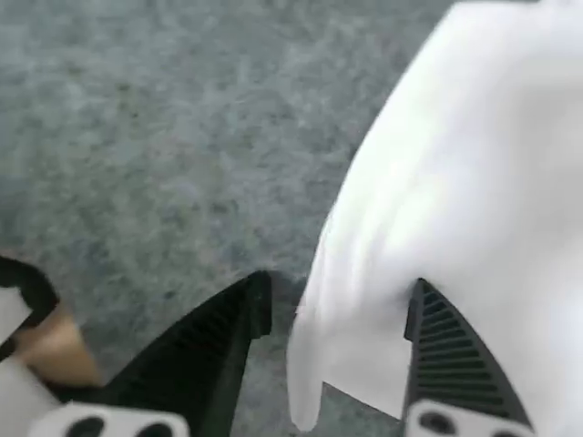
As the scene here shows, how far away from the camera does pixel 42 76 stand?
0.324ft

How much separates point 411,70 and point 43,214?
0.105 meters

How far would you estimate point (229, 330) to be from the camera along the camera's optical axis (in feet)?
0.334

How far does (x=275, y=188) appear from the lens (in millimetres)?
110

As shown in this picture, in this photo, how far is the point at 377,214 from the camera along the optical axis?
11.2cm

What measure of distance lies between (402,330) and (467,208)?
43mm

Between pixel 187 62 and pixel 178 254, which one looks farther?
pixel 178 254

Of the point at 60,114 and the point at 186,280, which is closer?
the point at 60,114

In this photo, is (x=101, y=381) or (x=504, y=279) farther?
(x=101, y=381)

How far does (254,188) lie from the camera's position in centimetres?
11.0

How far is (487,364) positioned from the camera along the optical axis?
86mm

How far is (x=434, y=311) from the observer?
0.104 metres

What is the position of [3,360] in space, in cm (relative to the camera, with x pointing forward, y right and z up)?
(13.5, -9.8, -4.7)

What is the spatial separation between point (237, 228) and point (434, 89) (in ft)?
0.206

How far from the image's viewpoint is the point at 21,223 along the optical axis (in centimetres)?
11.6

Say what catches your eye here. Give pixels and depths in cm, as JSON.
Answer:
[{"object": "white shirt", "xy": [474, 182], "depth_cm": 10.7}]

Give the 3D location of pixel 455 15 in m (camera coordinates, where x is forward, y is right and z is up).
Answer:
(0.090, 0.034, 0.044)
